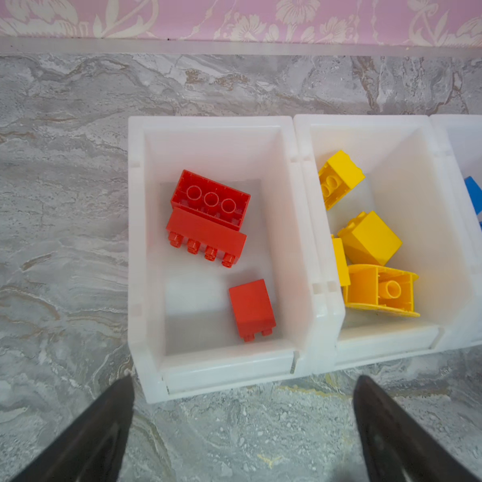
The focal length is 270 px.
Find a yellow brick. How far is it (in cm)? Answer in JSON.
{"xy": [371, 242], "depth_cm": 23.8}
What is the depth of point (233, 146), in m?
0.217
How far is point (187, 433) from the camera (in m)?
0.211
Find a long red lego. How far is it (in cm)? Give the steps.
Location: (191, 226)
Edge pixels: (168, 223), (241, 252)
Apparent span = √((241 − 168)² + (252 − 223)²) = 79 px
Physical span ≈ 6.3 cm
Distance from the camera = focal length × physical span ÷ apparent span = 270 × 6.3 ÷ 79 = 21.5 cm
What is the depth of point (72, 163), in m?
0.256
